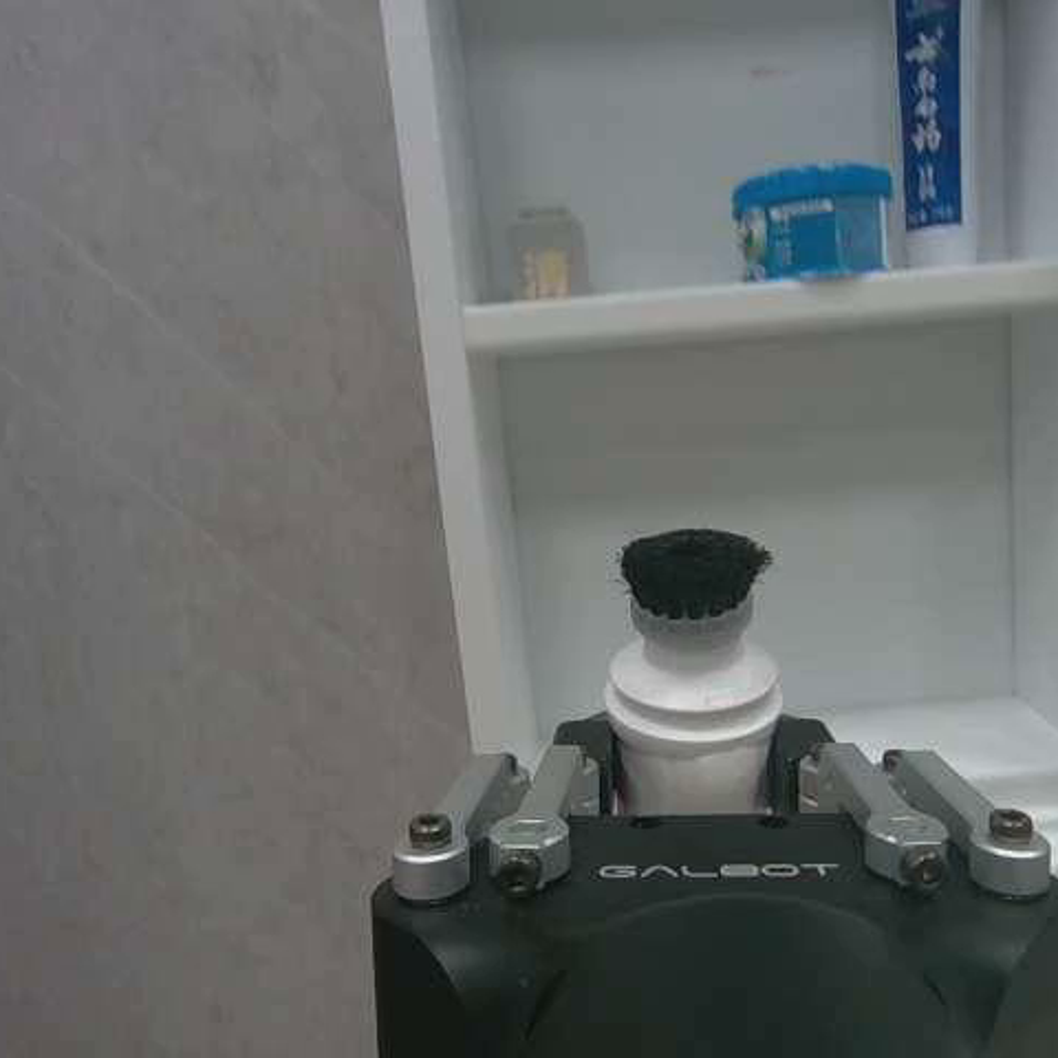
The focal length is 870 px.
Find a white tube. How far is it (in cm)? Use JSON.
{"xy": [946, 122], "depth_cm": 38.7}
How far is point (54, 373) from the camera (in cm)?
41.6
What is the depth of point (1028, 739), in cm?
42.4
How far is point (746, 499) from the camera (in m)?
0.443
